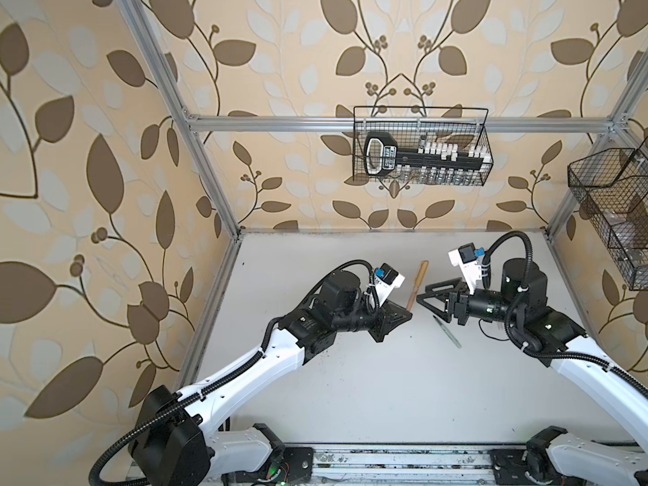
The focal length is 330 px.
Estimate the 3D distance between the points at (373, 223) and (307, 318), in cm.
71.4
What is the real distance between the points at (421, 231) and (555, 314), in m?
0.718
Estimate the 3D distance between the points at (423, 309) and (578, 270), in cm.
80.0
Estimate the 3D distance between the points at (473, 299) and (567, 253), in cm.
76.7
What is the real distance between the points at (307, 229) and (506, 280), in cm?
85.8
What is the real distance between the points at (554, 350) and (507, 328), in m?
0.081
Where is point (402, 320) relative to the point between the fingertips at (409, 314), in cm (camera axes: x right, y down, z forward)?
-1.8, 1.0, -1.7
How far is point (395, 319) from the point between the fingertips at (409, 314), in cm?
3.3
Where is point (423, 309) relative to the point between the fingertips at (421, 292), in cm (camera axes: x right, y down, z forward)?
0.0, 3.1, -3.8
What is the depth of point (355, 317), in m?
0.635
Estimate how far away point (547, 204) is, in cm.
116.7
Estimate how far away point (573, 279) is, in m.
1.145
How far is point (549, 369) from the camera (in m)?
0.535
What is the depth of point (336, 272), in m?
0.598
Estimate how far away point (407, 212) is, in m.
1.206
